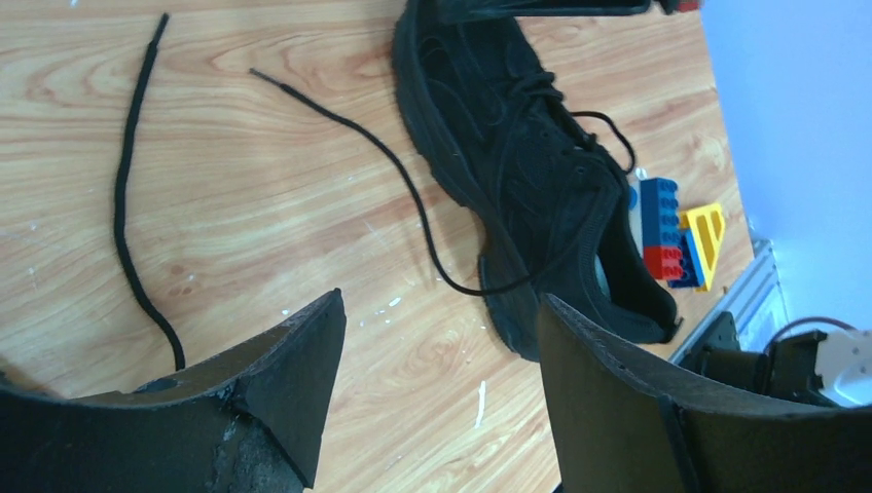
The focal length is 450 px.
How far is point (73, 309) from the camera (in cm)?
19.3
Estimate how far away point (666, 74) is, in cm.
52.9
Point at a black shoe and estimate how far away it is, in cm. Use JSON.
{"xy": [521, 166], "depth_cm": 26.4}
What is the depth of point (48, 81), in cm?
19.2
